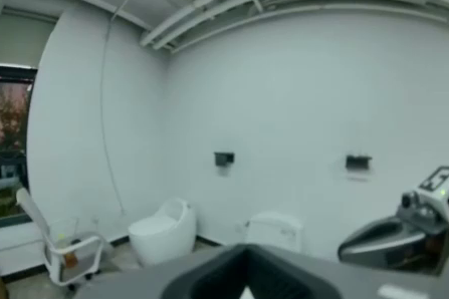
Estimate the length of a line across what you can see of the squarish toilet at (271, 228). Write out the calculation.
Physical span: about 38.5 cm
Endpoints: (246, 224), (302, 234)
Span in pixels = sqrt((302 - 246)^2 + (234 - 224)^2) = 57 px
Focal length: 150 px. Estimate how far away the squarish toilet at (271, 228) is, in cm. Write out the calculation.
Depth = focal length * physical span / span in pixels = 150 * 38.5 / 57 = 101.3 cm
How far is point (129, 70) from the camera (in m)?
1.325
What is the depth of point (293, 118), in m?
1.151
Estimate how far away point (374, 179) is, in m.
0.923
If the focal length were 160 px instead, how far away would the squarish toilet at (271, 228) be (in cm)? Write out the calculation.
Depth = focal length * physical span / span in pixels = 160 * 38.5 / 57 = 108.1 cm
